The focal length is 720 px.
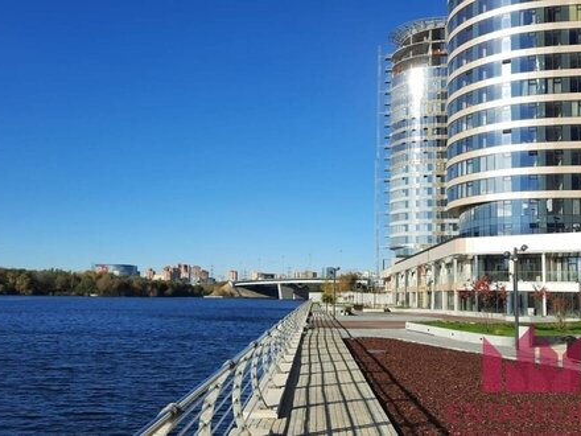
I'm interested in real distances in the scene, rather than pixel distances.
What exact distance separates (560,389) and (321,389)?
630cm

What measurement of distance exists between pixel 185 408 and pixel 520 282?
249 feet

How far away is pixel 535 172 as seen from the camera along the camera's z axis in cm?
7914

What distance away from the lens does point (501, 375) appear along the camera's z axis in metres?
21.1

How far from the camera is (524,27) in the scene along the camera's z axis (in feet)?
263

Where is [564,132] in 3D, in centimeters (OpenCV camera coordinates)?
(2987, -928, 7926)

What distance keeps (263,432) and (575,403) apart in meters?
8.17

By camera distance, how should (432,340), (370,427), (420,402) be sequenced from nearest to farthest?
1. (370,427)
2. (420,402)
3. (432,340)

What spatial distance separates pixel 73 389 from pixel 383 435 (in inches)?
713

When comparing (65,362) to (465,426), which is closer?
(465,426)

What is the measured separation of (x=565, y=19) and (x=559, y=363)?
64309 millimetres

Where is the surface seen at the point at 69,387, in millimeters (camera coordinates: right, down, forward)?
(-8296, 6364, 26944)

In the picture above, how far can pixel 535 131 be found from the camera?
261 ft

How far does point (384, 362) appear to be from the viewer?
24.4 metres

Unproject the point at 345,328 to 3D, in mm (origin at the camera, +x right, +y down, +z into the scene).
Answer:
(3617, 7294, 47816)

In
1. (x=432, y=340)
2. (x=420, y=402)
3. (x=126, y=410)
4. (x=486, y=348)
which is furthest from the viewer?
(x=432, y=340)

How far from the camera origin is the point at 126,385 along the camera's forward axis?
27.6 m

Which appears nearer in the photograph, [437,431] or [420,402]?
[437,431]

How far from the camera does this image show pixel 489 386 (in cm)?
1849

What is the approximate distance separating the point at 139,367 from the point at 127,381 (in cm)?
458

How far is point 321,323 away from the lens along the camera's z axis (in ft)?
181

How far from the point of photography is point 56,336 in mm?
54214

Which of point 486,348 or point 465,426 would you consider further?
point 486,348
